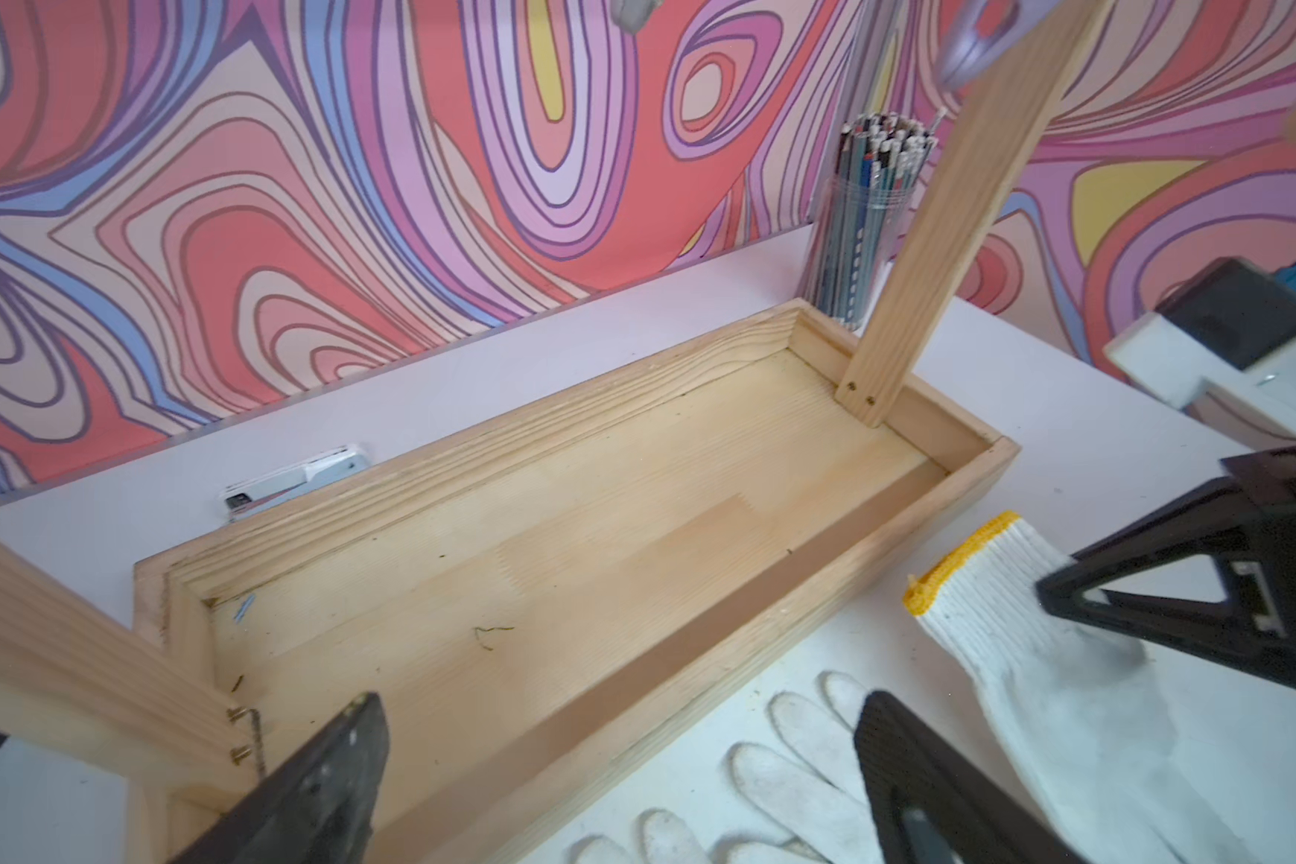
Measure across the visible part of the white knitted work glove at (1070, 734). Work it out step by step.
Actual size: about 8.5 cm
Edges: (1017, 770), (1155, 679)
Size in the image = sqrt((1155 - 1017)^2 + (770 - 679)^2) = 165 px
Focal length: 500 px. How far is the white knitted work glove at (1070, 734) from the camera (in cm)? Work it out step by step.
Distance = focal length * actual size / size in the image = 500 * 8.5 / 165 = 25.8 cm
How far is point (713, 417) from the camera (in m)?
0.47
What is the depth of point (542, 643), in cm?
32.3
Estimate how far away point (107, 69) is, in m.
0.33
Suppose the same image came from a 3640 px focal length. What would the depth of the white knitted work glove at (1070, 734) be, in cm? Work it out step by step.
Distance = focal length * actual size / size in the image = 3640 * 8.5 / 165 = 187.5 cm
